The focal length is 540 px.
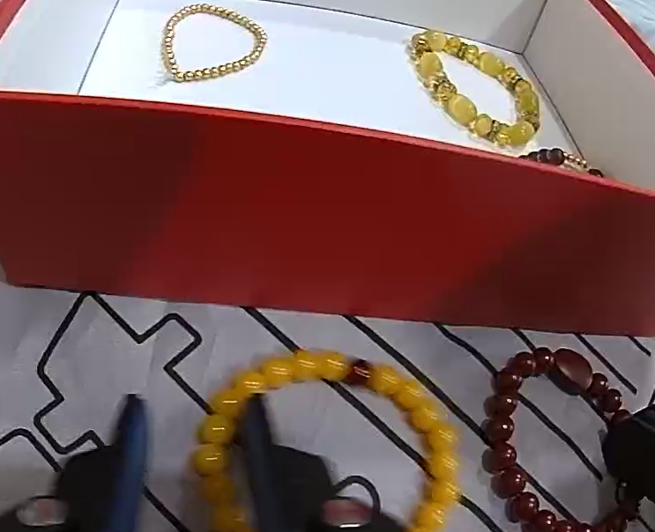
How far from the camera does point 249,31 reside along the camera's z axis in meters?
0.227

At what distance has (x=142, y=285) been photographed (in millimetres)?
134

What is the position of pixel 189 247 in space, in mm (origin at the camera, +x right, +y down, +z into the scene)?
(-32, -4, 121)

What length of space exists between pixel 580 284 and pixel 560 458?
0.050 meters

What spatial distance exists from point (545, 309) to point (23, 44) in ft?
0.540

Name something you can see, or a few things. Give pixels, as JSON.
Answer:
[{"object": "yellow bracelet", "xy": [413, 420]}]

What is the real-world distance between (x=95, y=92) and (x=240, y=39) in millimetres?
72

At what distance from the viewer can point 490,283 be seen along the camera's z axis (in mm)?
141

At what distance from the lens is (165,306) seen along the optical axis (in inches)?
5.50

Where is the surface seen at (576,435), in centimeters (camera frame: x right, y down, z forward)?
(7.9, 5.0, 14.9)

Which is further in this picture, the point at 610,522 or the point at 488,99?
the point at 488,99

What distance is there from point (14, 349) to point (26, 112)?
0.217 feet

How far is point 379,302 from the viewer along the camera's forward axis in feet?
0.483

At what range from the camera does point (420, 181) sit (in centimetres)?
10.7

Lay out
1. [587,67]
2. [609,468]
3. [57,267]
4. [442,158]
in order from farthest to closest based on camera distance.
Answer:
[587,67]
[609,468]
[57,267]
[442,158]

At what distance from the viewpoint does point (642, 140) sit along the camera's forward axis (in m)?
0.197

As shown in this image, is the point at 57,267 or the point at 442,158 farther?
the point at 57,267

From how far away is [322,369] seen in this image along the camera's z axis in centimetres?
13.8
